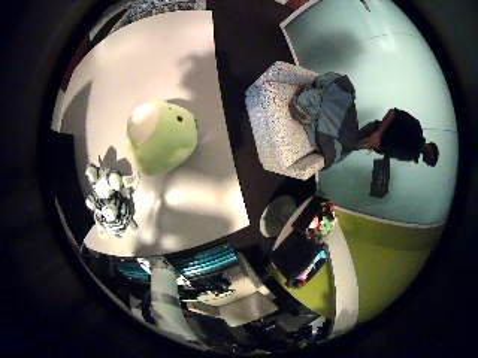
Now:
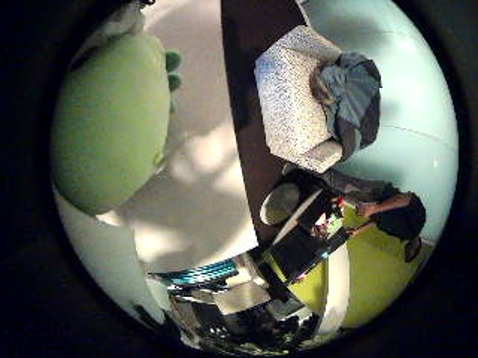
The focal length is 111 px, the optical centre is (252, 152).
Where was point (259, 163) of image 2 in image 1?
[255, 178]
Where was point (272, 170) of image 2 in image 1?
[269, 184]
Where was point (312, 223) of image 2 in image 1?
[306, 226]
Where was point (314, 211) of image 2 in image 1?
[307, 215]
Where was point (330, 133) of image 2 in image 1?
[313, 146]
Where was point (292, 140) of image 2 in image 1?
[278, 156]
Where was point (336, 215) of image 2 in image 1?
[329, 218]
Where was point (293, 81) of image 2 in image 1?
[275, 107]
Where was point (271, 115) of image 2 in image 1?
[260, 137]
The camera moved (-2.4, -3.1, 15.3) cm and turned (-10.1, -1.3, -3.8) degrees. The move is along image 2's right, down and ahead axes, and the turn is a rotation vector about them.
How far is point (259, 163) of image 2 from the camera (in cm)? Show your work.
Same point in image 1: (255, 178)
Lens distortion: small
Corrected for the turn = (255, 178) rotated by (10.1, 1.3, 3.8) degrees = (256, 158)
Shift in y = 158 - 163 = -5 px, too small to triangulate
Depth ≈ 106.9 cm
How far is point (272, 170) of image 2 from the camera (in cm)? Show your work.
Same point in image 1: (269, 184)
Lens distortion: small
Corrected for the turn = (269, 184) rotated by (10.1, 1.3, 3.8) degrees = (269, 165)
Shift in y = 165 - 170 = -5 px, too small to triangulate
Depth ≈ 116.8 cm
